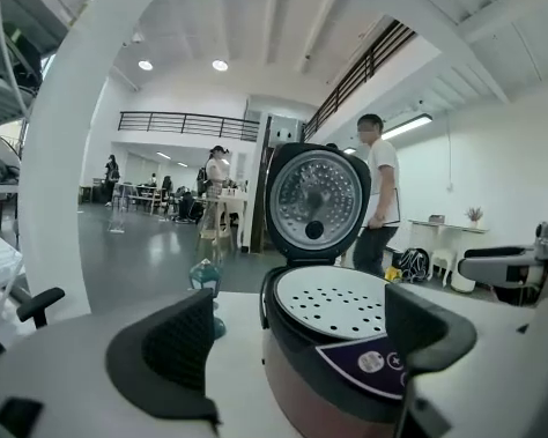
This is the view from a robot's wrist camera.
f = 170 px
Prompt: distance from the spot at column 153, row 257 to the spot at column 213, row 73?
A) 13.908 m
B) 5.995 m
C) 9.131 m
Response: B

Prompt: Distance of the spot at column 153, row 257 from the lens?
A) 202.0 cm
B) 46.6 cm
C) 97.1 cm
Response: A

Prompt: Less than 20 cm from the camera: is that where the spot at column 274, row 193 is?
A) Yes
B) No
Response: B

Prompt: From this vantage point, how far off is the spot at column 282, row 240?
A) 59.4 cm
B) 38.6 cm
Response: B

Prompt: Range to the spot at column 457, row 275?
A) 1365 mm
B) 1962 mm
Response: A

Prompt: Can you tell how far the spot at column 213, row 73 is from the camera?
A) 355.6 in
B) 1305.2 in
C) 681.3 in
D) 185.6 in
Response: D

